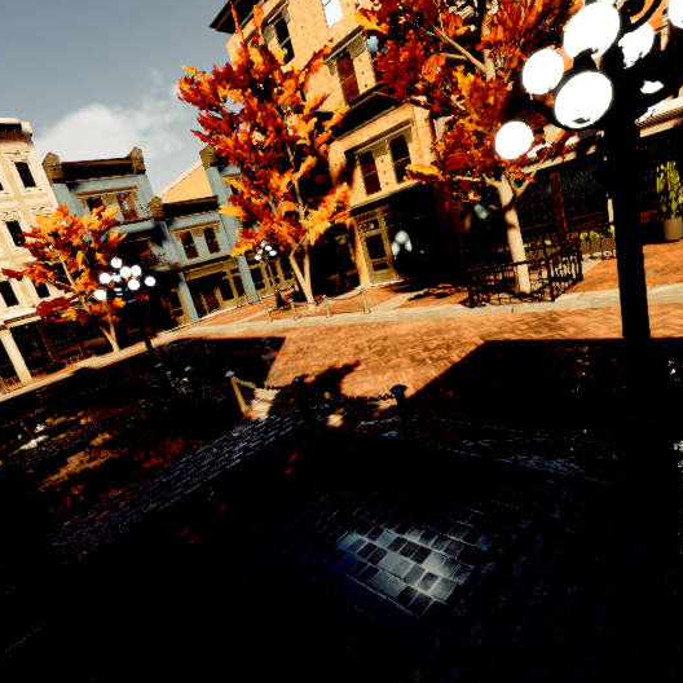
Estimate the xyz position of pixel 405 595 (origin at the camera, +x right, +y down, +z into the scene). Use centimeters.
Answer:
(48, 194, 311)

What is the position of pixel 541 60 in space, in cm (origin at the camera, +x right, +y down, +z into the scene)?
(127, -179, 281)

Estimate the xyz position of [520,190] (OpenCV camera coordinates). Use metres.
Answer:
(4.11, -3.46, 10.00)

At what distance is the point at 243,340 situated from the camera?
54.8 ft

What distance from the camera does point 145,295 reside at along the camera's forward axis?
26.6 metres

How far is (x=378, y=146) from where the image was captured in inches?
728

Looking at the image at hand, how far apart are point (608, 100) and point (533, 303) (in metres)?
8.47

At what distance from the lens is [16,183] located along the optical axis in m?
22.2

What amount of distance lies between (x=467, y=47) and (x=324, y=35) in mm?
11299

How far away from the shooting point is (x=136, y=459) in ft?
23.1

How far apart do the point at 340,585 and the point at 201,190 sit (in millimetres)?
33251

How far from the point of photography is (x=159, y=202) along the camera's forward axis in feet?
87.1

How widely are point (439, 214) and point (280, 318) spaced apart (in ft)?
26.8

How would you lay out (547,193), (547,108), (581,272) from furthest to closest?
(547,193)
(581,272)
(547,108)

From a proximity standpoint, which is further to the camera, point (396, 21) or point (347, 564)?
point (396, 21)

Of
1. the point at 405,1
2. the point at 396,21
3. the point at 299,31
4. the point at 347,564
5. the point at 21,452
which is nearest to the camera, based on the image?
the point at 347,564

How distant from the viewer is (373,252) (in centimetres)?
2084

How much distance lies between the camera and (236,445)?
6.50 meters

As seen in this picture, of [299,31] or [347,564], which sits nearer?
[347,564]

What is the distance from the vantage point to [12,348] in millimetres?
21871

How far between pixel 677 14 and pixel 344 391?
6522 millimetres

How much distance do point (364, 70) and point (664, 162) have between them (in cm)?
1158

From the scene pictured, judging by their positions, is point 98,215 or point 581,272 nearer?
point 581,272
